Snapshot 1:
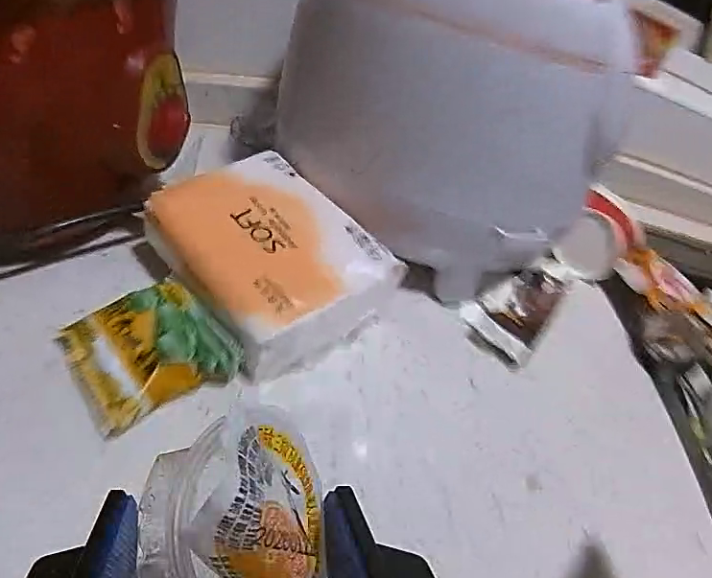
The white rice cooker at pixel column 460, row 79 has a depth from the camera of 26.5 cm.
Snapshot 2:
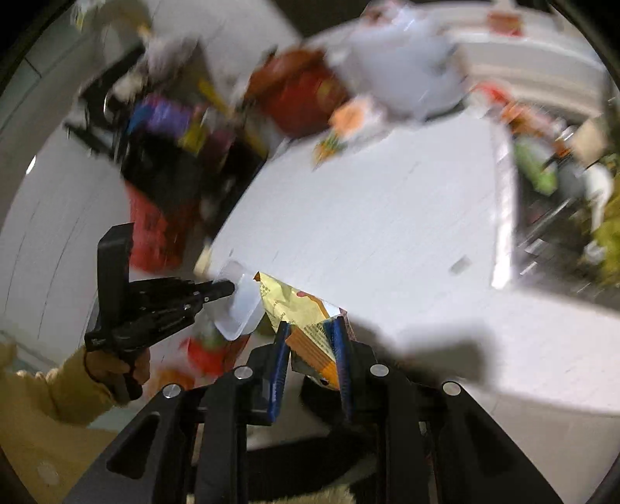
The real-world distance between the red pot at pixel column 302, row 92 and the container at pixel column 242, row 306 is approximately 42.6 cm.
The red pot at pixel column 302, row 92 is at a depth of 39.1 cm.
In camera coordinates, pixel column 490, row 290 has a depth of 17.6 cm.
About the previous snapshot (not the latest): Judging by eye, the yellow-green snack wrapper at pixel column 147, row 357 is 24.5 cm from the camera.
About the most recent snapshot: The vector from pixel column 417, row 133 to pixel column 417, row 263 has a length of 24.9 cm.
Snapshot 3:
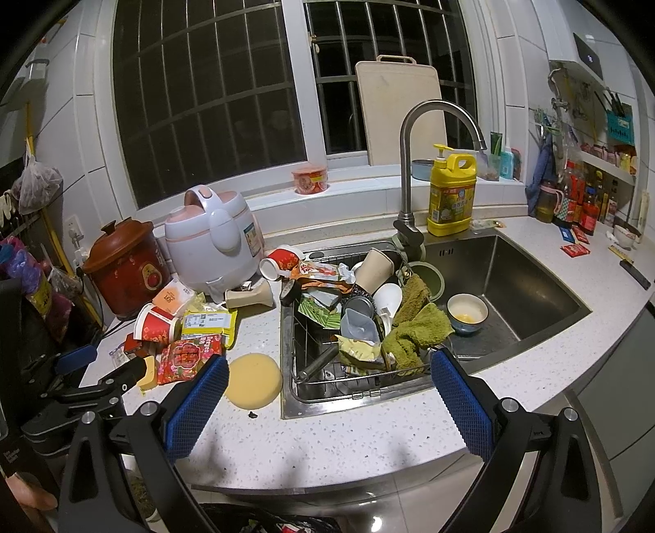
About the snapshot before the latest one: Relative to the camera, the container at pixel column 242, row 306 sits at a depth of 26.9 cm.
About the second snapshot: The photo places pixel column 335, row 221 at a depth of 32.4 cm.
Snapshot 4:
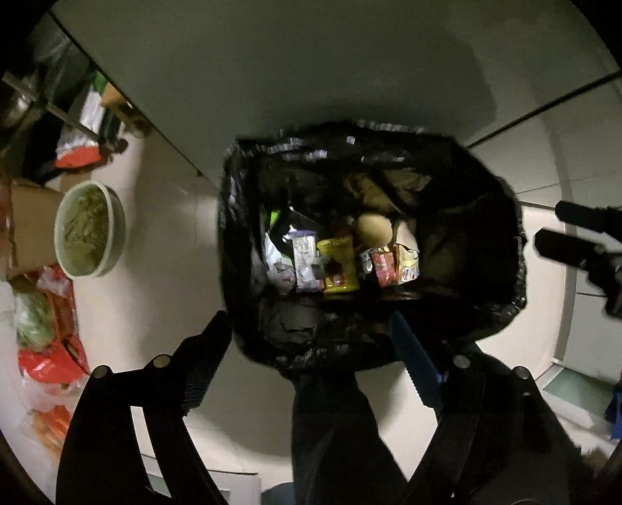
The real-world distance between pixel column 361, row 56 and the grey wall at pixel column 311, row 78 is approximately 4.2 cm.
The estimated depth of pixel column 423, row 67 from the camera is 11.2 cm.
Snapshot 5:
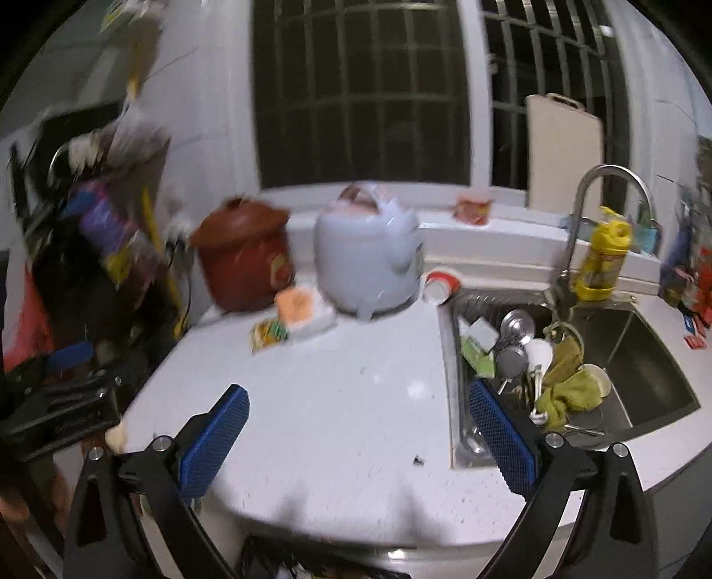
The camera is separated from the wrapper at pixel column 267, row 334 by 46.9 cm.
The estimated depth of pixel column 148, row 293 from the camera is 76.1 cm.
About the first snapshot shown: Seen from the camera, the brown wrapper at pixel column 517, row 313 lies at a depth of 35.9 cm.
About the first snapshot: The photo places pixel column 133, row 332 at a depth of 25.2 cm.
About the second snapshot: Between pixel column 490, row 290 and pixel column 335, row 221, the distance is 21.7 cm.
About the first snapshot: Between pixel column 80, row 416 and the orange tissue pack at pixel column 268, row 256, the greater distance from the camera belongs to the orange tissue pack at pixel column 268, row 256.
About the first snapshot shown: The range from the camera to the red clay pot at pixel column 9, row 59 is 21.4 cm.
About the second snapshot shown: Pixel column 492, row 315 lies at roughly 16.5 cm from the camera.
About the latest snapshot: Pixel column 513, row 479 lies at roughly 6.6 cm from the camera.
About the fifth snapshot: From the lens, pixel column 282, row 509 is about 23.0 cm away.
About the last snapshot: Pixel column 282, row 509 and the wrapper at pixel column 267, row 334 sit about 30.4 cm from each other.
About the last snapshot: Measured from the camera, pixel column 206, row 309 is 85.2 cm away.
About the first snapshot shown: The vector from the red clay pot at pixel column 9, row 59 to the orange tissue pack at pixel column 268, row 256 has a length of 15.3 cm.
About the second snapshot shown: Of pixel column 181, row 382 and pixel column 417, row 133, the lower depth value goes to pixel column 417, row 133.
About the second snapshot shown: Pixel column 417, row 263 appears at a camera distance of 23.2 cm.
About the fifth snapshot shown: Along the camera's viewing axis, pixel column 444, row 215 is 65.8 cm out.
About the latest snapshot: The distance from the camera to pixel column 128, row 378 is 61.0 cm.
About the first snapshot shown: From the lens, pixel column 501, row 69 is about 26.0 cm away.
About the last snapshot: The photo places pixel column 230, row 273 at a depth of 49.2 cm.
